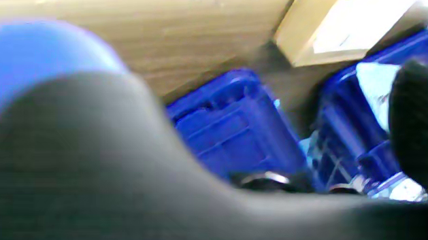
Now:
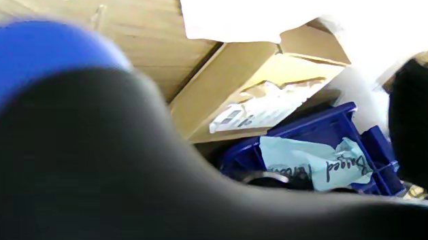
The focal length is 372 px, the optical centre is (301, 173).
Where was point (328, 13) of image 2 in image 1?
out of view
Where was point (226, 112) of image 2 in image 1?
[328, 29]
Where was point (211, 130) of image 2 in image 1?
[316, 50]
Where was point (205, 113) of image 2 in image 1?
[309, 32]
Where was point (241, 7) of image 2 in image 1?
out of view
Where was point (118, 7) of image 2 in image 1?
out of view
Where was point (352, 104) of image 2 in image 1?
out of view
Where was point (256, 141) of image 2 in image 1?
[353, 69]
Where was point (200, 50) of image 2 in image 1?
out of view
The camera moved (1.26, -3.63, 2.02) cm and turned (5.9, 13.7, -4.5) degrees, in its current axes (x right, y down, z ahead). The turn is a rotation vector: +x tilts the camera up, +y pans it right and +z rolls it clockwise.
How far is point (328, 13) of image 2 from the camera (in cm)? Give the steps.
Match in image 1: out of view, so can't triangulate
Depth by eye ≈ 27.7 cm
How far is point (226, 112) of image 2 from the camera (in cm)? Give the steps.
Match in image 1: (328, 29)
Lens distortion: small
With the camera's turn undone = (328, 29) rotated by (-5.9, -13.7, 4.5) degrees = (249, 70)
Shift in y = 70 - 112 = -42 px
Pixels from centre = 70 - 173 = -103 px
Depth = (focal length · move down - pixels from centre · move ahead) / shift = (372 · (-3.63) - (-103) · 2.02) / (-42) = (-1350.36 - (-208.06)) / (-42) = -1142.3 / (-42) = 27.2 cm
